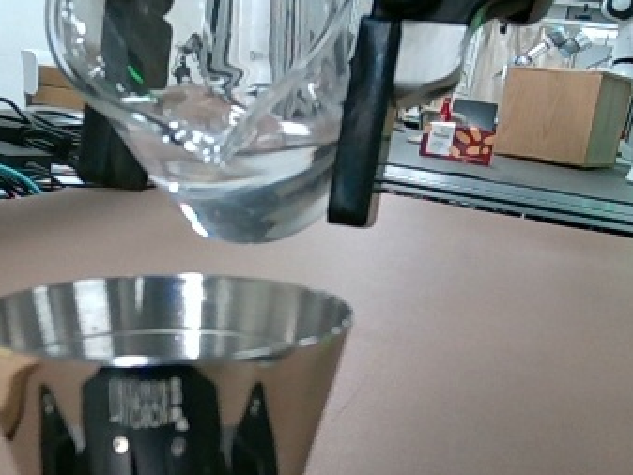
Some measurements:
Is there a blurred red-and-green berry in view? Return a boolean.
false
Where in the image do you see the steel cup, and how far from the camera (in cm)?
(156, 361), 7.4 centimeters
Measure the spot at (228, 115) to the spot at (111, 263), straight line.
47.4 centimeters
